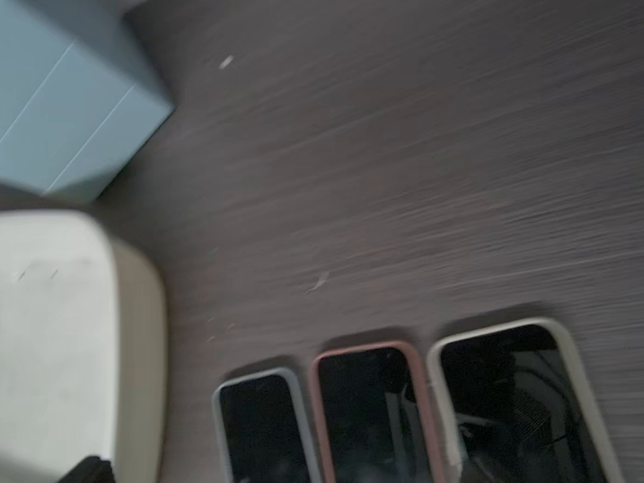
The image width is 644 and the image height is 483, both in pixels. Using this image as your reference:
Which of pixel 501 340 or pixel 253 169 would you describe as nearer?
pixel 501 340

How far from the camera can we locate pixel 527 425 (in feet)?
0.729

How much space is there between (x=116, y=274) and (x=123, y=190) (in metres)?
0.151

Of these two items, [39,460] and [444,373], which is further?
[39,460]

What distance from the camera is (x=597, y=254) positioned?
0.742 feet

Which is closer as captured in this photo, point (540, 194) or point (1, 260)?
point (540, 194)

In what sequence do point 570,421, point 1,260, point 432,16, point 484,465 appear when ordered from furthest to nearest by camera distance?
1. point 1,260
2. point 432,16
3. point 570,421
4. point 484,465

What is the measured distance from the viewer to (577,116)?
0.794 feet

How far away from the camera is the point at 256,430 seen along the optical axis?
27.4 cm

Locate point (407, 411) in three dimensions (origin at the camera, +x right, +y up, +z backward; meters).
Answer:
(0.056, -0.106, -0.244)

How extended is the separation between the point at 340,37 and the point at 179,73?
17.0cm

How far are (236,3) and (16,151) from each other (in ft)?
0.748

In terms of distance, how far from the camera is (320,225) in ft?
0.952

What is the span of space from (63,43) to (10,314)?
32.2cm

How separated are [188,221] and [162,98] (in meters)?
0.110

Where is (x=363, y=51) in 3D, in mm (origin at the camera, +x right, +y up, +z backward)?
(31, 138, -301)

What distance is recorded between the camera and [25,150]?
27.9 centimetres

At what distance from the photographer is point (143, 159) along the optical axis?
0.371 metres

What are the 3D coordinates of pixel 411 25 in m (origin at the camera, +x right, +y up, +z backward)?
(0.066, 0.150, -0.290)

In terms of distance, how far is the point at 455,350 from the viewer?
0.240m

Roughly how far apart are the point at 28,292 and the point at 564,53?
543 millimetres

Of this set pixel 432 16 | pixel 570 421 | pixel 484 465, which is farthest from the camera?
pixel 432 16

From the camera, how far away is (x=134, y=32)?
1.341 feet
